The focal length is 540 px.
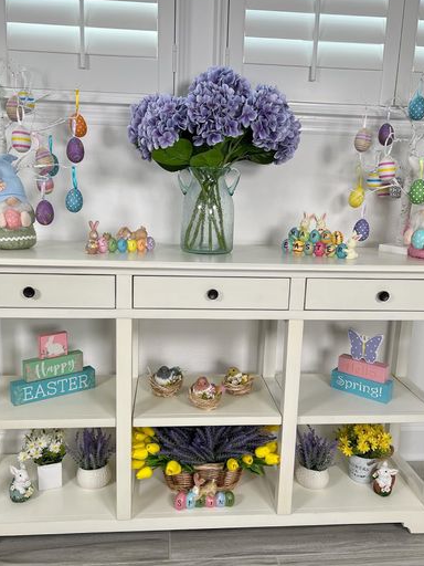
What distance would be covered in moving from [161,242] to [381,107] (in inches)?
35.9

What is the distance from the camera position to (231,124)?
1458 millimetres

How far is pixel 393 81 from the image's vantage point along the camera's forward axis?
1.92 m

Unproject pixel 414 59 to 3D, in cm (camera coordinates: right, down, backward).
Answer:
(72, -79, -191)

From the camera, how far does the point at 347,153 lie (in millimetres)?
1950

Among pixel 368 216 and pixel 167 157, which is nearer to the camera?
pixel 167 157

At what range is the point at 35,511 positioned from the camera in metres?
1.65

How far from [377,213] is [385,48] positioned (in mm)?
578

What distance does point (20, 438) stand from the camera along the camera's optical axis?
2.00 metres

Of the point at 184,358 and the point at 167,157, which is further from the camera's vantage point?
the point at 184,358

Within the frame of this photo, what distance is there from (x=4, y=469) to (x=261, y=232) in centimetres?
123

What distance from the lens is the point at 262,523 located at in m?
1.69

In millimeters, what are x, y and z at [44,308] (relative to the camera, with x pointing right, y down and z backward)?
(-471, 73, -1513)

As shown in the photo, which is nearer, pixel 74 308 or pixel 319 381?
pixel 74 308

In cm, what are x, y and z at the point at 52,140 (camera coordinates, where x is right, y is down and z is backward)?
(-54, -48, -181)

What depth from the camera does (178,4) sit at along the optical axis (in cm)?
179

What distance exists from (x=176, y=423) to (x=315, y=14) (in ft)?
4.66

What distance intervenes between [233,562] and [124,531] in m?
0.34

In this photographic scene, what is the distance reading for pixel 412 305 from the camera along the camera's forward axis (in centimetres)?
163

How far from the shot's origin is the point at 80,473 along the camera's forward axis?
5.81 ft

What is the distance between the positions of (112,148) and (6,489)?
1.18 meters
